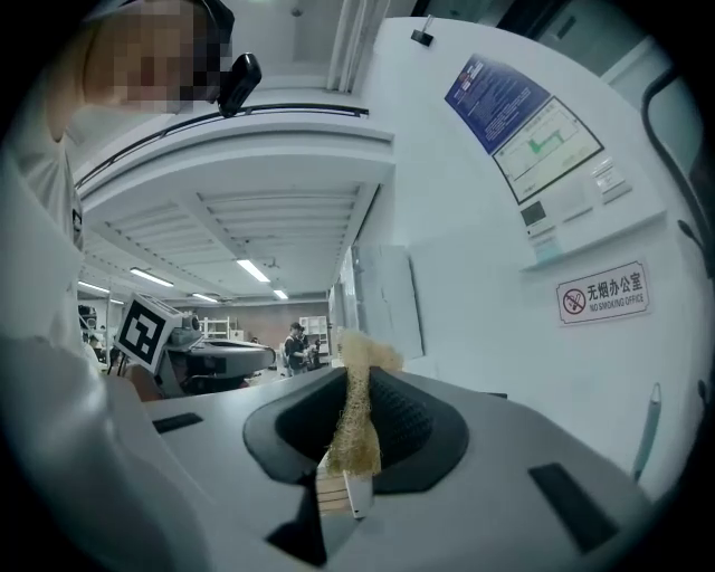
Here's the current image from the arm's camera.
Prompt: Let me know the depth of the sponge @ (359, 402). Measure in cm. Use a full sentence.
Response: Along the camera's viewing axis, the sponge @ (359, 402) is 9.6 cm out.

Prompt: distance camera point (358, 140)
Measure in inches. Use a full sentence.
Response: In camera coordinates, point (358, 140) has a depth of 44.1 in.

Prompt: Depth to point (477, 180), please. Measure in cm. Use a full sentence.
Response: Seen from the camera, point (477, 180) lies at a depth of 50.4 cm.

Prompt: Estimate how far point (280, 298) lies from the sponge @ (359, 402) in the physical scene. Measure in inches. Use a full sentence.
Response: A straight line from the sponge @ (359, 402) to point (280, 298) would be 232.5 in long.

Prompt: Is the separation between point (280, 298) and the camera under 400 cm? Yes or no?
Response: no

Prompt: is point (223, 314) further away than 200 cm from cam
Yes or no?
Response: yes

